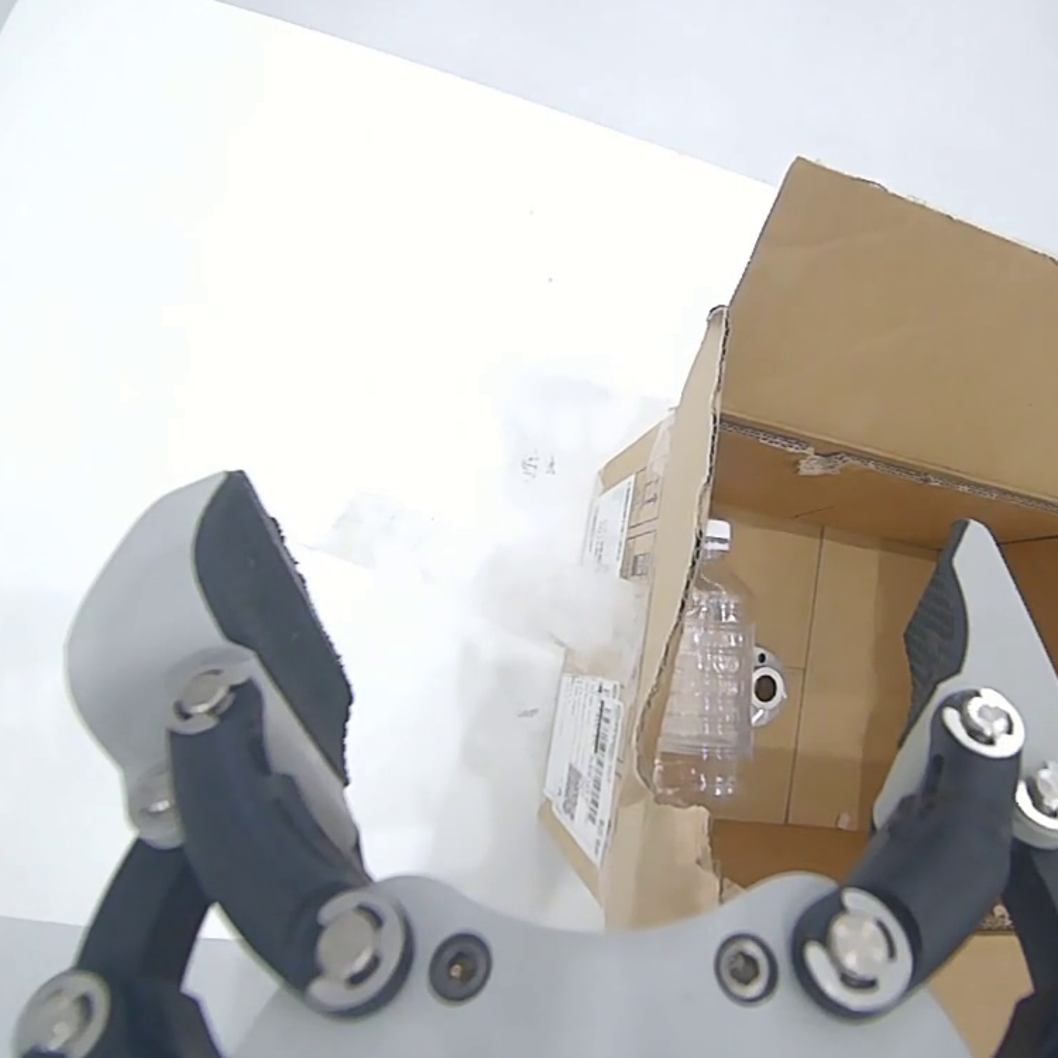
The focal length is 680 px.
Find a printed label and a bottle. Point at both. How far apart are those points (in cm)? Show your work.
Printed label: at (588, 711), depth ≈ 36.9 cm
Bottle: at (708, 727), depth ≈ 42.1 cm
Offset in the image plane ≈ 7.8 cm
Depth offset = 42.1 - 36.9 = 5.2 cm
Total distance = √(offset in the image plane² + depth offset²) = √(7.8² + 5.2²) = 9.4 cm
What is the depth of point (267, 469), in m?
0.421
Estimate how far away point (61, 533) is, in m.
0.381
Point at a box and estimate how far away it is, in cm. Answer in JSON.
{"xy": [896, 375], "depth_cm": 33.2}
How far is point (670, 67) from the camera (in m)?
1.289
